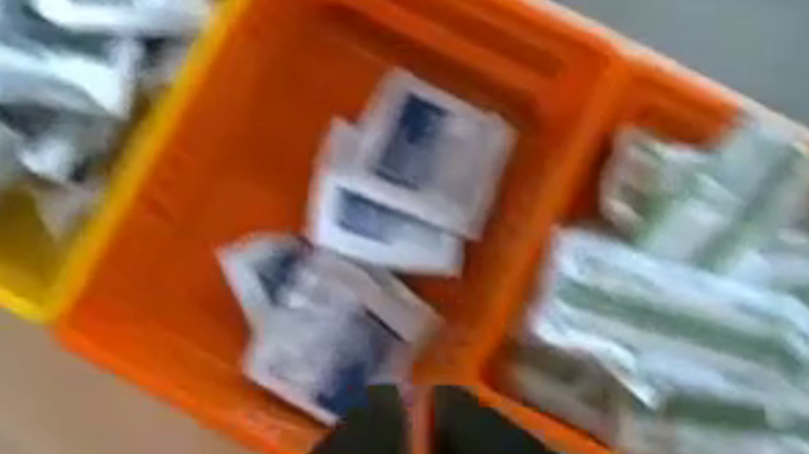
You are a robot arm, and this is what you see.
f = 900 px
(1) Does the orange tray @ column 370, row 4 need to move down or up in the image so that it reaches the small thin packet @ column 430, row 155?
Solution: Down.
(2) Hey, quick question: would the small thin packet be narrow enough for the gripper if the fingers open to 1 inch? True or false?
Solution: False.
